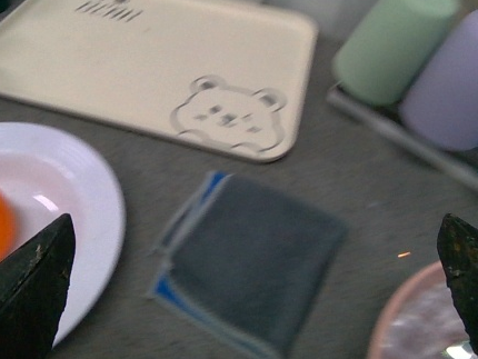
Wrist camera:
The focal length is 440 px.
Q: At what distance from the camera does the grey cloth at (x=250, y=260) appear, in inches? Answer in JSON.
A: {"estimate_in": 13.6}
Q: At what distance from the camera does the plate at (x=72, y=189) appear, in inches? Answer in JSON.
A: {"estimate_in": 15.1}
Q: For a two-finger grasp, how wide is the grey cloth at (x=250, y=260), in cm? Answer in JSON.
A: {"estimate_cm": 13.1}
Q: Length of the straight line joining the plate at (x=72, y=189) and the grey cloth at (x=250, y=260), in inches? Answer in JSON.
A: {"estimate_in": 6.4}
